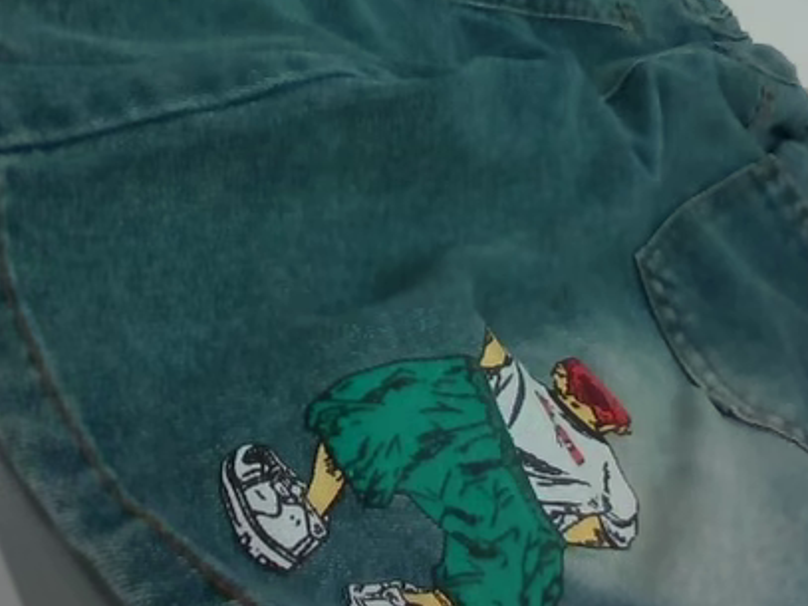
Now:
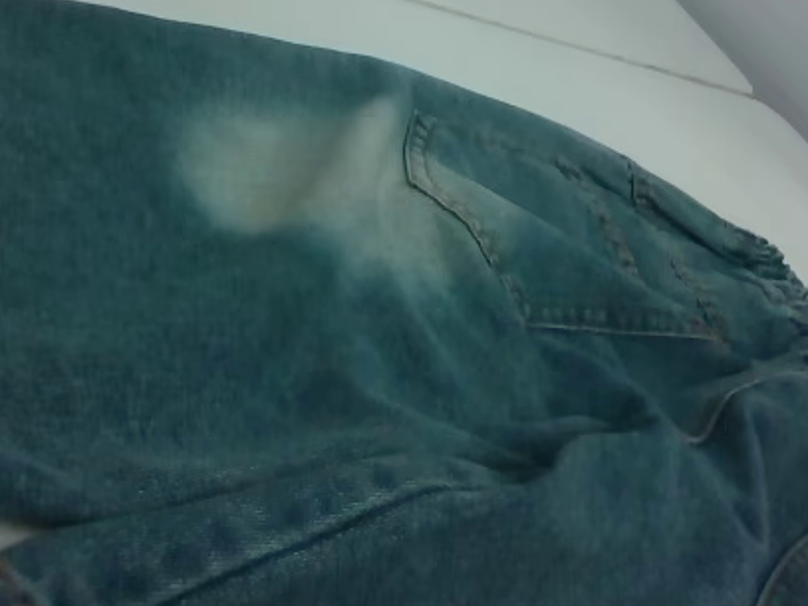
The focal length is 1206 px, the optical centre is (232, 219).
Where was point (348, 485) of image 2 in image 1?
[261, 65]
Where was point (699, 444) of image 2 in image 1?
[605, 100]
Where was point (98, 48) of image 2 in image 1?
out of view
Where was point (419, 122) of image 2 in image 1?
out of view
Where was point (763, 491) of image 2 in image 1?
[660, 136]
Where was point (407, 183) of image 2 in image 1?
out of view
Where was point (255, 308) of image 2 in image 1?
out of view
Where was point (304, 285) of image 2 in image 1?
out of view
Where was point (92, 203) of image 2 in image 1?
out of view
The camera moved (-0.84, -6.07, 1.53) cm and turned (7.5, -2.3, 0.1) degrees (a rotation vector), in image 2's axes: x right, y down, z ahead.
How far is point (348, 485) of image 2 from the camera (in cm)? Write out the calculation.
In image 1: (261, 65)
Lens distortion: small
Without the rotation = (261, 65) rotated by (-7.5, 2.3, -0.1) degrees = (309, 223)
Shift in y = 223 - 485 = -262 px
Pixels from centre = 223 - 219 = 4 px
Depth = (focal length * move down - pixels from centre * move ahead) / shift = (1206 * (-6.07) - 4 * 1.53) / (-262) = (-7320.42 - 6.12) / (-262) = -7326.54 / (-262) = 28.0 cm
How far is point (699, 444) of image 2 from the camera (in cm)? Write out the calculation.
In image 1: (605, 100)
Lens distortion: small
Without the rotation = (605, 100) rotated by (-7.5, 2.3, -0.1) degrees = (657, 257)
Shift in y = 257 - 444 = -187 px
Pixels from centre = 257 - 219 = 38 px
Depth = (focal length * move down - pixels from centre * move ahead) / shift = (1206 * (-6.07) - 38 * 1.53) / (-187) = (-7320.42 - 58.14) / (-187) = -7378.56 / (-187) = 39.5 cm
